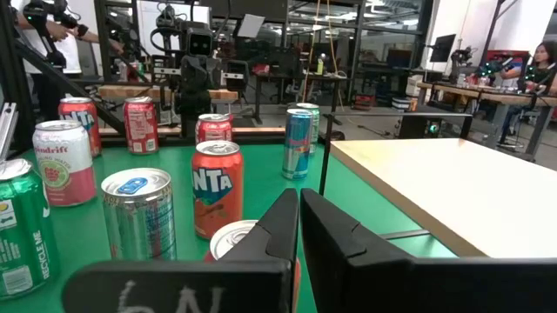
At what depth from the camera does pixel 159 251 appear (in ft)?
0.787

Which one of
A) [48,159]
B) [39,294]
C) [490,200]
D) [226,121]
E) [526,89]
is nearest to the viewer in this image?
[490,200]

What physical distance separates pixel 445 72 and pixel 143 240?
4.419 metres

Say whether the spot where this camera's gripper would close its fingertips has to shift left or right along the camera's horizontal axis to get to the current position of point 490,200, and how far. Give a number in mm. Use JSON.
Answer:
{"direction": "right", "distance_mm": 154}

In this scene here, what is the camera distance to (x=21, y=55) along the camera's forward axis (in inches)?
25.39

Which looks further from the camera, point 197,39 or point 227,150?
point 197,39

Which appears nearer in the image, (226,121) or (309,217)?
(309,217)

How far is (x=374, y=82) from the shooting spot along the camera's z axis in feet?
15.111

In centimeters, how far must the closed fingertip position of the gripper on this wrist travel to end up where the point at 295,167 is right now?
45.1

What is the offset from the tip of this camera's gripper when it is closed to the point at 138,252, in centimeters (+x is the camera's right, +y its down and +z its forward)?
(-12.4, 6.2, 12.2)

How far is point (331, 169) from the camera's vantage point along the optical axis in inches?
23.03

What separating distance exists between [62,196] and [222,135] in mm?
254

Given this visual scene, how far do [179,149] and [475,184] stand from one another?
60.1cm

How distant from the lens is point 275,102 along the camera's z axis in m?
4.533

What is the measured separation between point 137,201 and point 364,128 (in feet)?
12.404

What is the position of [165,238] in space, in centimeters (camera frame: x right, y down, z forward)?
(-9.5, 7.2, 24.1)

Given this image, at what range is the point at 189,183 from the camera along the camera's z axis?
0.521 meters

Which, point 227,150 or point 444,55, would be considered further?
point 444,55

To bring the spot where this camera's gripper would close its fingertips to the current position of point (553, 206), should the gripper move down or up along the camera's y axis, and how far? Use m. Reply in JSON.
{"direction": "down", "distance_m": 0.021}

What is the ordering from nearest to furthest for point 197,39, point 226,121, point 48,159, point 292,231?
1. point 292,231
2. point 48,159
3. point 226,121
4. point 197,39

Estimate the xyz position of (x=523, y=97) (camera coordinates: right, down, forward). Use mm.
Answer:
(2258, -517, 2563)

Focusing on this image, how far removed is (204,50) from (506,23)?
4.856 metres

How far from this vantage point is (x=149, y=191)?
0.737ft

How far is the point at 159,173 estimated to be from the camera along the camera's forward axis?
250 millimetres

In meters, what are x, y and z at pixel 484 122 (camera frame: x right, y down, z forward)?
(2.227, -0.346, 3.007)

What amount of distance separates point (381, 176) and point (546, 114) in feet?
12.774

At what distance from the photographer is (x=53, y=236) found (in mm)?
294
